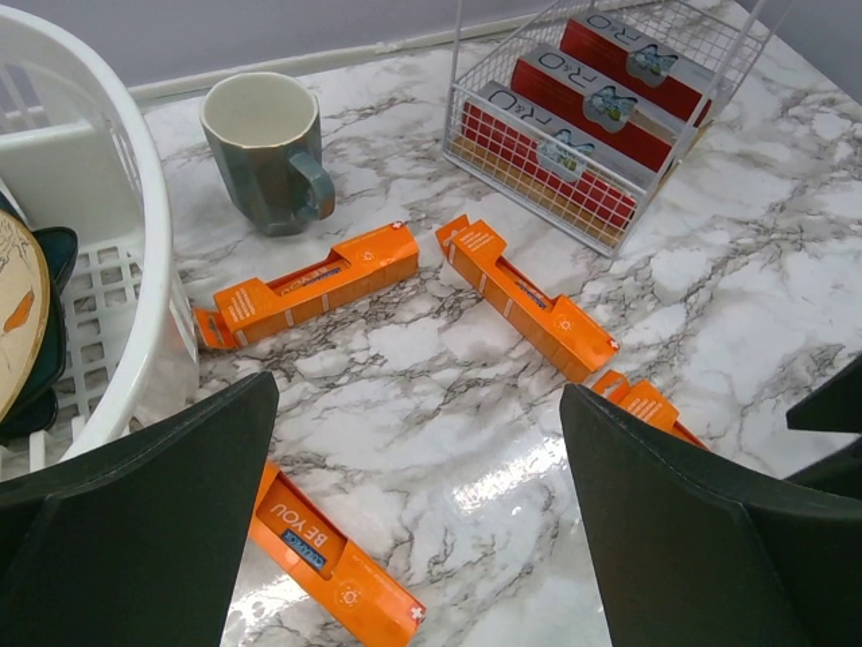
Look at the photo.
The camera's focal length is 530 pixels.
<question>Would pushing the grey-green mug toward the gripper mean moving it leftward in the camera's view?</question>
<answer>No.</answer>
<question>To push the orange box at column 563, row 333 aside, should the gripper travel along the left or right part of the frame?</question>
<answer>Right.</answer>
